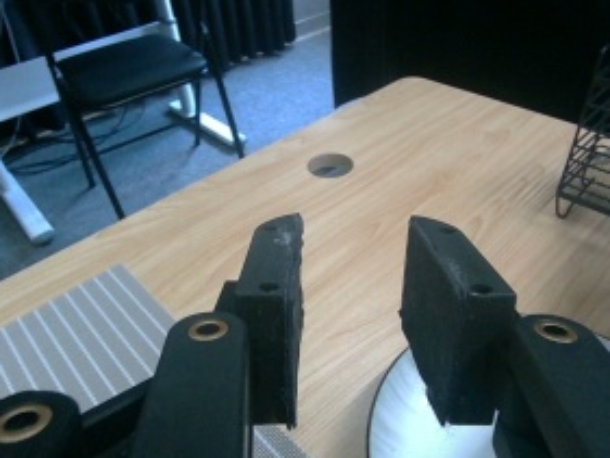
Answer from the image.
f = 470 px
Looking at the spot at [96, 79] and the spot at [459, 456], the one further back is the spot at [96, 79].
The spot at [142, 5] lies at roughly 1.94 metres from the camera.
Looking at the spot at [417, 189] and the spot at [576, 361], what sits nearer the lens is the spot at [576, 361].
The distance separating the spot at [96, 79] and the spot at [459, 456] is roughly 1.32 metres.
From the lens, the spot at [322, 61] is about 2.38 metres away.
The camera is separated from the spot at [166, 103] by 2.13 metres.
The spot at [417, 189] lies at a distance from the spot at [142, 5] of about 1.87 metres.
